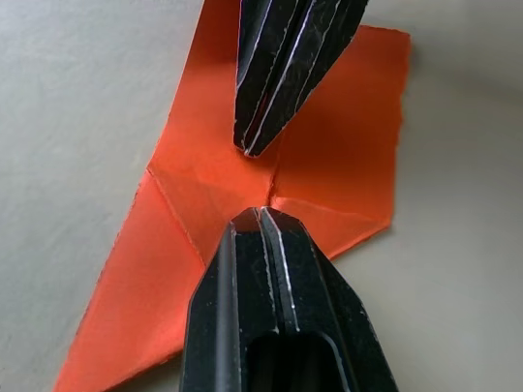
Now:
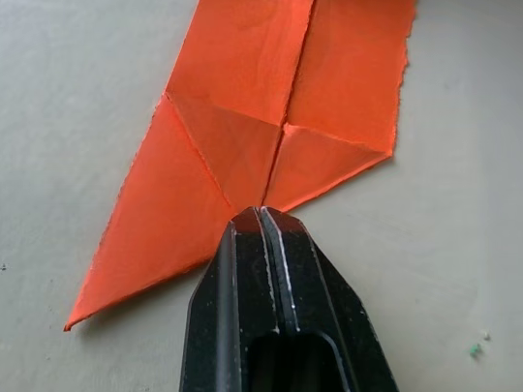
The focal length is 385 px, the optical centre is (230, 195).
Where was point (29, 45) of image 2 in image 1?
[26, 95]
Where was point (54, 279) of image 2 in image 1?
[13, 335]
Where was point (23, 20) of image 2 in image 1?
[24, 71]
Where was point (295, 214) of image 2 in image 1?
hidden
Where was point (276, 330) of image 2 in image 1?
on the gripper
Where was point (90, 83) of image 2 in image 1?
[77, 134]
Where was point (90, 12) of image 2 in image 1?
[88, 64]
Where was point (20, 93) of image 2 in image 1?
[10, 141]
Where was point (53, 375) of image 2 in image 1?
out of view
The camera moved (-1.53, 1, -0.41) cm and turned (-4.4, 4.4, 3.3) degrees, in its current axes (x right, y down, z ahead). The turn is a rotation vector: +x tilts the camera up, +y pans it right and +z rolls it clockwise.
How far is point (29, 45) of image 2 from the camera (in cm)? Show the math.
In image 1: (26, 95)
Lens distortion: small
Without the rotation = (26, 95) rotated by (4.4, -4.4, -3.3) degrees = (-26, 71)
Disparity in x = -26 - 29 = -55 px
Pixels from centre = -26 - 230 = -256 px
Depth = (focal length · move right - pixels from centre · move ahead) / disparity = (385 · (-1.53) - (-256) · (-0.41)) / (-55) = (-589.05 - 104.96) / (-55) = -694.01 / (-55) = 12.6 cm
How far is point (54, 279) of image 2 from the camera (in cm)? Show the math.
In image 1: (13, 335)
Lens distortion: small
Without the rotation = (13, 335) rotated by (4.4, -4.4, -3.3) degrees = (-13, 321)
Disparity in x = -13 - 54 = -67 px
Pixels from centre = -13 - 230 = -243 px
Depth = (focal length · move right - pixels from centre · move ahead) / disparity = (385 · (-1.53) - (-243) · (-0.41)) / (-67) = (-589.05 - 99.63) / (-67) = -688.68 / (-67) = 10.3 cm
